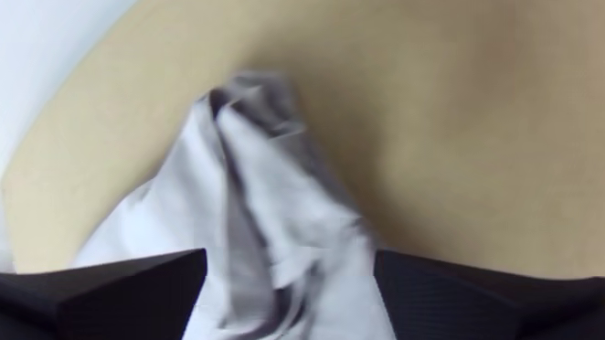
Question: Tell me how far into the scene the surface at (463, 195) sits, measured from the camera. Answer in a sentence.
Answer: That's 16.6 cm.

Question: How much distance separates the camera from the surface at (63, 116)? Answer in a sentence.
Answer: I'd say 28.6 cm.

Question: Which one is closer up, the surface at (535, 225) or the surface at (330, 32)? Tell me briefly.
Answer: The surface at (535, 225).

Question: In this picture, how far from the camera is the surface at (89, 195)? Tell me briefly.
Answer: Depth: 26.3 cm.

